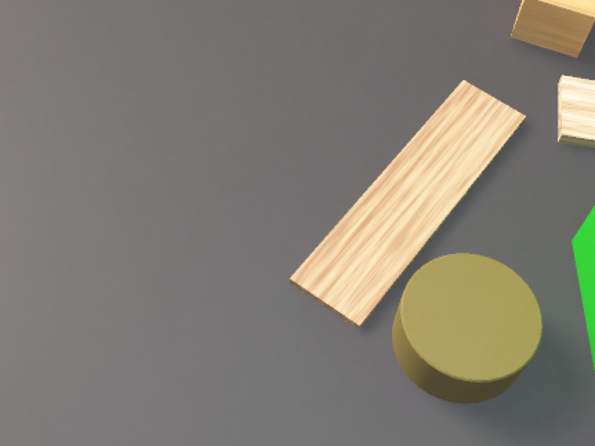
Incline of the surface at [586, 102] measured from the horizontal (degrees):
0°
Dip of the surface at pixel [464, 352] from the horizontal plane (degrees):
0°
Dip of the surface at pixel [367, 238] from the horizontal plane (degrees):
0°
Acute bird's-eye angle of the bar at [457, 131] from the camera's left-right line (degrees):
53°
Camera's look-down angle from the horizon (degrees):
57°
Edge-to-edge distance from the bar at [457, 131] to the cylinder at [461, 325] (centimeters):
0.7 cm
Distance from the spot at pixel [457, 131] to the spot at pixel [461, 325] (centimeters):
9.8 cm
